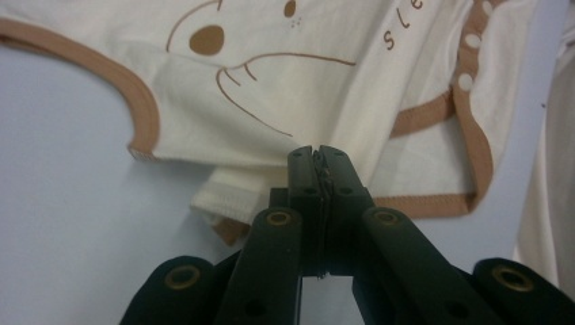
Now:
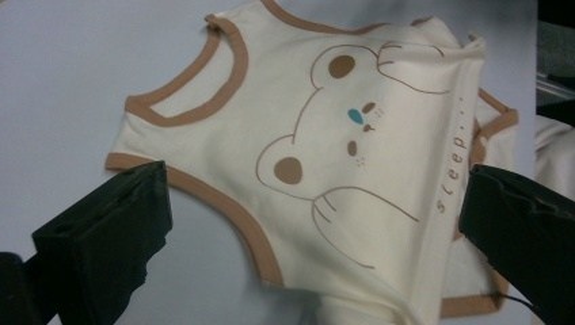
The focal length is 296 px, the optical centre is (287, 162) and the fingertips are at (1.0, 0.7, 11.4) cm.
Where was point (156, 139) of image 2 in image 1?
[46, 3]
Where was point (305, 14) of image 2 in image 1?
out of view
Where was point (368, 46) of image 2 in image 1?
out of view
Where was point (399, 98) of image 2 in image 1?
out of view
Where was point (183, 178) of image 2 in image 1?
[76, 48]
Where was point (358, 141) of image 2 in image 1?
[301, 2]
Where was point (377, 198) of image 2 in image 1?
[309, 57]
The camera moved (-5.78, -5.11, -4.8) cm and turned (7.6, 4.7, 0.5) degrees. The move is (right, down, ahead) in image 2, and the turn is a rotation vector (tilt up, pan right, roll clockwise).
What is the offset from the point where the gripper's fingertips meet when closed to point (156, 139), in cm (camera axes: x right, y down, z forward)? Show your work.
Match in image 1: (46, 3)
Lens distortion: small
Without the rotation = (46, 3) rotated by (-7.6, -4.7, -0.5) degrees = (18, 43)
Shift in x = 18 - 156 = -138 px
Pixels from centre = 18 - 287 = -269 px
Depth = (focal length × move right - pixels from centre × move ahead) / shift = (296 × (-5.78) - (-269) × (-4.8)) / (-138) = (-1710.88 - 1291.2) / (-138) = -3002.08 / (-138) = 21.8 cm
Right of the camera = (x - centre x) × depth / focal length = (156 - 287) × 21.8 / 296 = -9.6 cm
Down from the camera = (y - centre y) × depth / focal length = (139 - 162) × 21.8 / 296 = -1.7 cm
From the fingertips = (right, down, depth) - fingertips = (-9.6, -1.7, 21.8) - (1.0, 0.7, 11.4) = (-10.6, -2.4, 10.4) cm
Between the fingers? no
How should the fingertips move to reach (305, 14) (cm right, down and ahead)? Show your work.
Match in image 1: out of view, so can't triangulate
Depth by eye ≈ 29.6 cm
Right of the camera ≈ 1.8 cm
Down from the camera ≈ -15.0 cm
From the fingertips = (right, down, depth) - fingertips = (1.8, -15.0, 29.6) - (1.0, 0.7, 11.4) = (0.8, -15.7, 18.2) cm
Between the fingers? no
